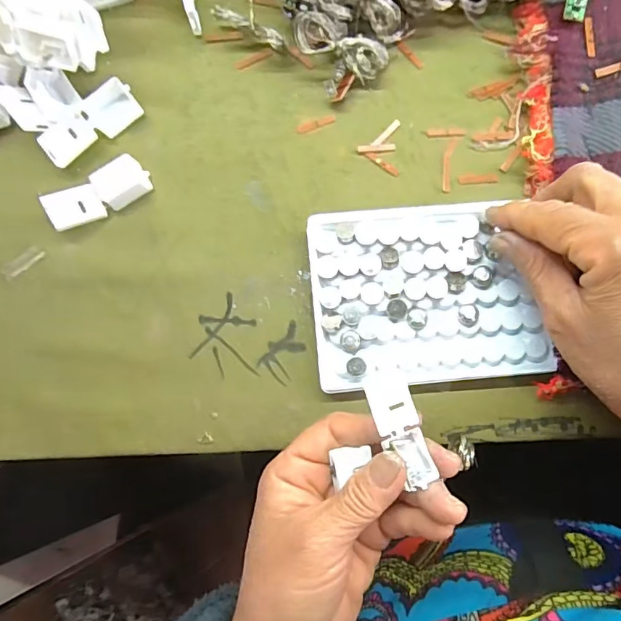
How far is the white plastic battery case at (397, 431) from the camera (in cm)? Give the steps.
Endpoints: (379, 371), (421, 490)
Physical size ~ 5.9 cm
Apparent size = sqrt((421 - 379)**2 + (490 - 371)**2) = 126 px
Focal length ~ 500 px
Depth = focal length * physical size / apparent size = 500 * 5.9 / 126 = 23.4 cm
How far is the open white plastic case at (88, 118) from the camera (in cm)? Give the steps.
Endpoints: (47, 158), (132, 93)
Physical size ~ 5.9 cm
Apparent size = sqrt((132 - 47)**2 + (158 - 93)**2) = 107 px
Depth = focal length * physical size / apparent size = 500 * 5.9 / 107 = 27.6 cm
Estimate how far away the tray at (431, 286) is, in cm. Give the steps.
Endpoints: (314, 329), (537, 307)
Physical size ~ 12.1 cm
Apparent size = sqrt((537 - 314)**2 + (329 - 307)**2) = 224 px
Depth = focal length * physical size / apparent size = 500 * 12.1 / 224 = 27.0 cm
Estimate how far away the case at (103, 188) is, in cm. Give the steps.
Endpoints: (49, 221), (147, 170)
Physical size ~ 6.0 cm
Apparent size = sqrt((147 - 49)**2 + (221 - 170)**2) = 110 px
Depth = focal length * physical size / apparent size = 500 * 6.0 / 110 = 27.3 cm
